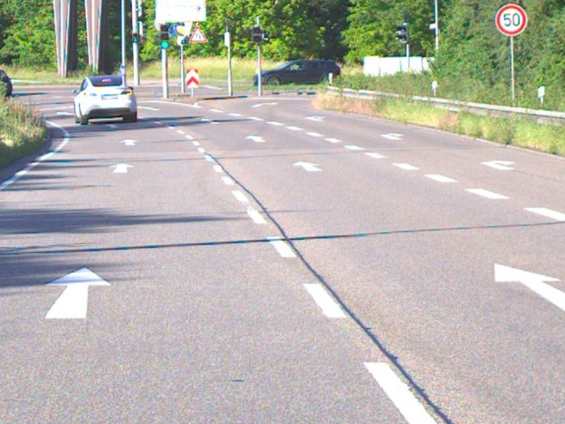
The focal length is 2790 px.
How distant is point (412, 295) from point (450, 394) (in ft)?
20.6

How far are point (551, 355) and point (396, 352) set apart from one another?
0.88 m

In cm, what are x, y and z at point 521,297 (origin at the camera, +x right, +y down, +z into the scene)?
(169, 60, 1994)

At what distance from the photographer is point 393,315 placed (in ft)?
60.6

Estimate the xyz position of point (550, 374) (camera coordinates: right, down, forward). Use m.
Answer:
(1.42, 0.86, 14.91)

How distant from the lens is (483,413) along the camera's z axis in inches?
518

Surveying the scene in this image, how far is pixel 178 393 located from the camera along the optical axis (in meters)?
14.0

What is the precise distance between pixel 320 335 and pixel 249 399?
3522 millimetres

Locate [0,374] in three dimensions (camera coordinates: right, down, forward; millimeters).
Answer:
(-1488, 854, 14732)

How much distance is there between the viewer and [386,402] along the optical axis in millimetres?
13681

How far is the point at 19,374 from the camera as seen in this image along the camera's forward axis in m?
14.8

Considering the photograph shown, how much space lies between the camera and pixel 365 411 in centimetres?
1336

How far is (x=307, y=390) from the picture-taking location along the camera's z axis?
14024mm

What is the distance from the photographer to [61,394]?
1387 cm

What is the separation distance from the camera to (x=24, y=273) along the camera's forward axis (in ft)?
74.1
